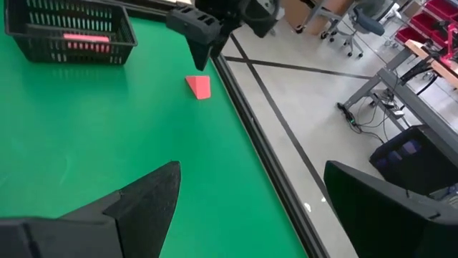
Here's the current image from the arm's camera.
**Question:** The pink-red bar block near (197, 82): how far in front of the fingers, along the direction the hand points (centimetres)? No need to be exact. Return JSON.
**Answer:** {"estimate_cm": 33}

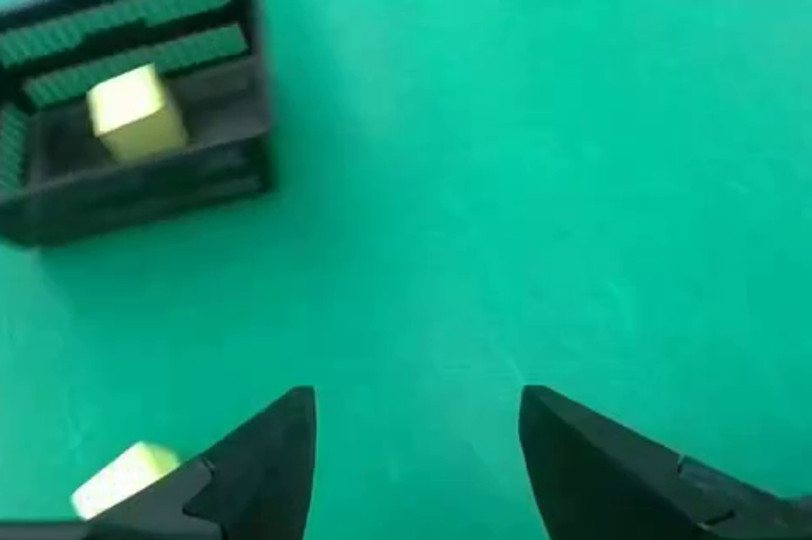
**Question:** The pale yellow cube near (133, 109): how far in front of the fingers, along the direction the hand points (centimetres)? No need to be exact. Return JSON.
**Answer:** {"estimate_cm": 17}

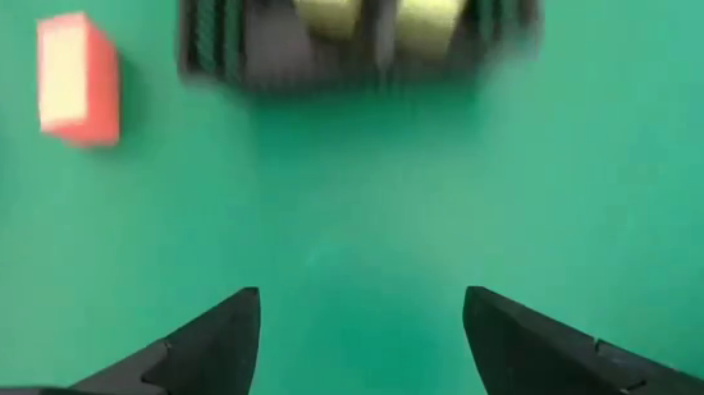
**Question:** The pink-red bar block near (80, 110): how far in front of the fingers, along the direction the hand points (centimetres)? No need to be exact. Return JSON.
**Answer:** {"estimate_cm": 13}

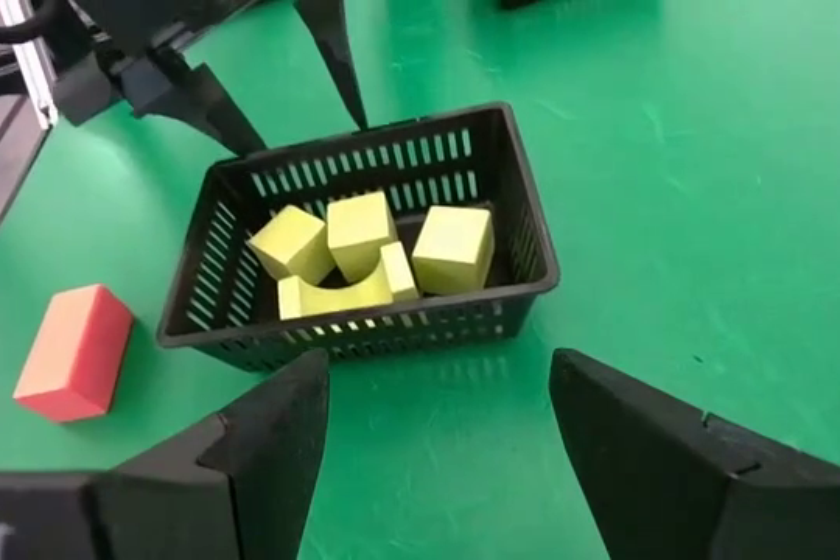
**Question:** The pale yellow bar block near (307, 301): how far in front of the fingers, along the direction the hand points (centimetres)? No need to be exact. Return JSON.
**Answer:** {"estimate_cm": 11}

